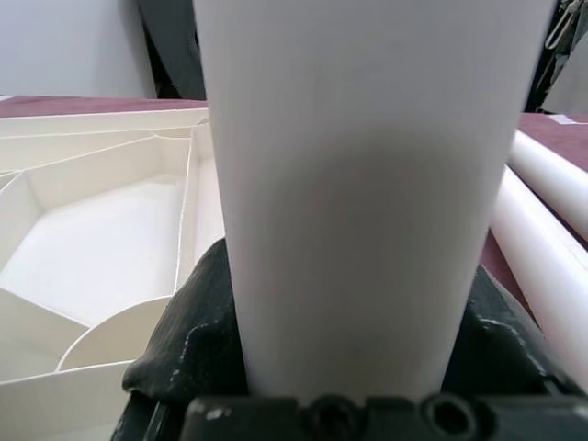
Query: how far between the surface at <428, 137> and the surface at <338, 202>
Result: A straight line from the surface at <428, 137> to the surface at <338, 202> would be 18 mm long.
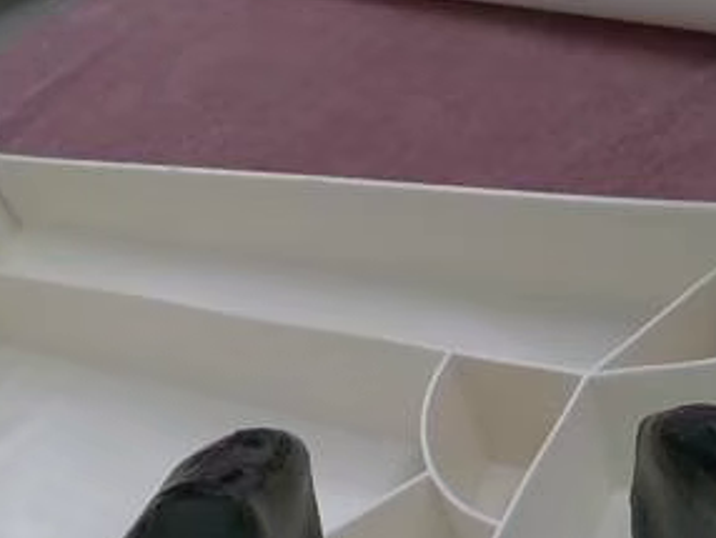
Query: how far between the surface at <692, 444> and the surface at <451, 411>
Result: A straight line from the surface at <692, 444> to the surface at <451, 411> would be 122 mm long.
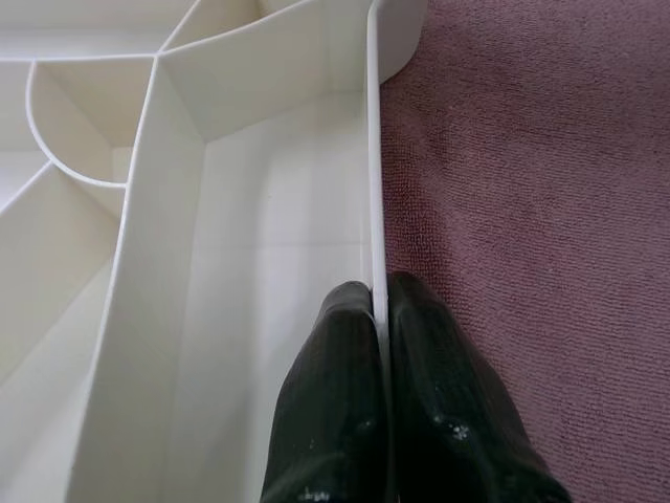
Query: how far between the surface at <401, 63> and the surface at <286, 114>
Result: A straight line from the surface at <401, 63> to the surface at <286, 114> would be 46 mm long.
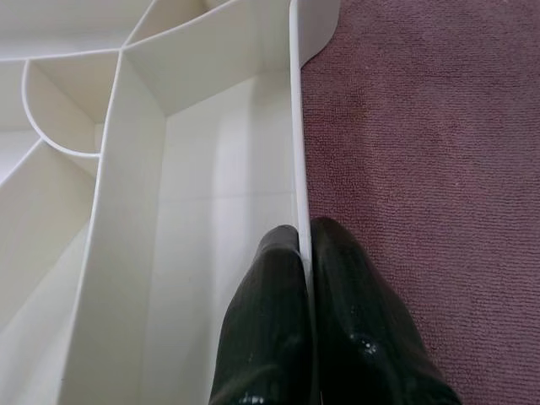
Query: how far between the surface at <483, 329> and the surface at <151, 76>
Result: A straight line from the surface at <483, 329> to the surface at <151, 76> would be 159 mm long.
